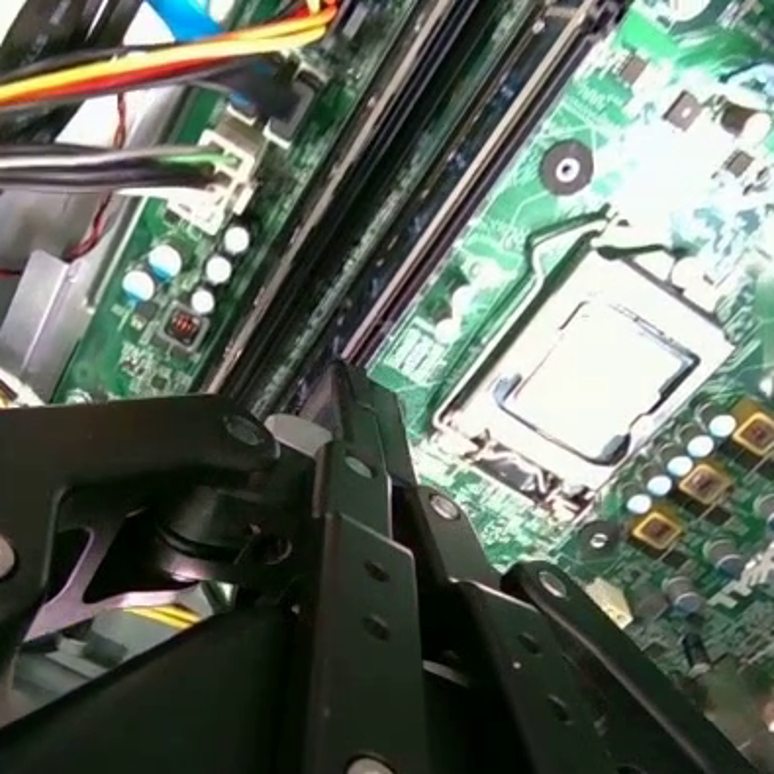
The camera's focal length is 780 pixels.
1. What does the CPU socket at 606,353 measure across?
Roughly 6.6 centimeters.
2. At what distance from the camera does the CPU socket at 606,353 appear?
Roughly 19.2 centimeters.
